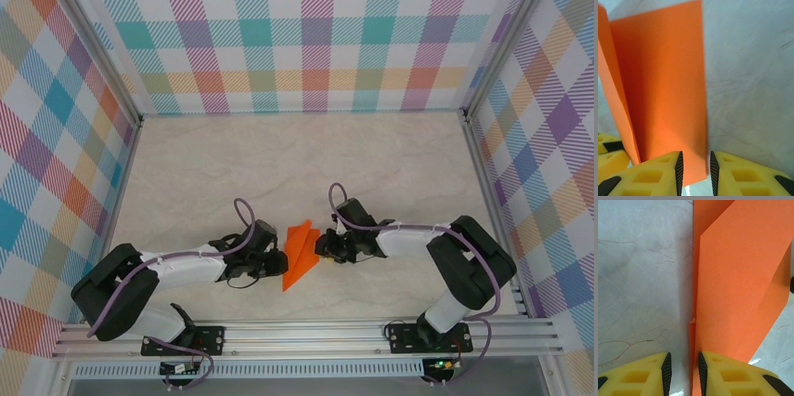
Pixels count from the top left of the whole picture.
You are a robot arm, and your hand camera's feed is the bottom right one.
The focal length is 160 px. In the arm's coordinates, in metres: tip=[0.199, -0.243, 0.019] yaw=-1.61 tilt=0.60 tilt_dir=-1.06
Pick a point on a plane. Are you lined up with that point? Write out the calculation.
Plane: pixel (738, 281)
Going straight down, the gripper lands at: (680, 355)
Offset right in the image ≈ 0.029 m
Offset up in the image ≈ 0.044 m
Image right, in the arm's axes = (cos(yaw), sin(yaw)) = (cos(-1.61), sin(-1.61)) = (-0.039, -0.999)
Image up, in the arm's axes = (-sin(yaw), cos(yaw)) = (0.999, -0.039)
Move = offset right × image right + offset up × image up = 0.029 × (-0.039, -0.999) + 0.044 × (0.999, -0.039) = (0.043, -0.031) m
Goal = tip + move = (0.199, -0.243) + (0.043, -0.031) = (0.242, -0.274) m
Distance to move = √(0.043² + (-0.031)²) = 0.053 m
Lined up (within 0.02 m)? 0.053 ≥ 0.02, so no
